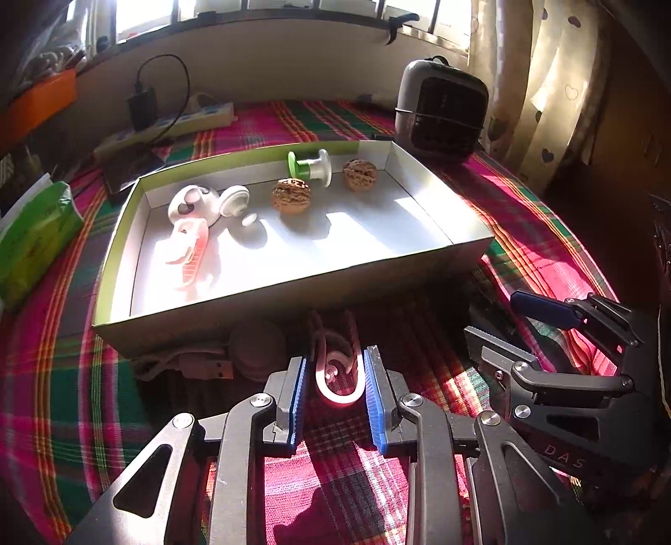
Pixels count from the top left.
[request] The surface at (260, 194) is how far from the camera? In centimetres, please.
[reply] The depth is 20.3 centimetres.
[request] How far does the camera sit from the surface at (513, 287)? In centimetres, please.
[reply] The depth is 17.6 centimetres.
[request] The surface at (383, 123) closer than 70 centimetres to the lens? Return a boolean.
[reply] True
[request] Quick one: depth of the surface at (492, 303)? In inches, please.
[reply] The camera is 6.4 inches from the surface at (492, 303).
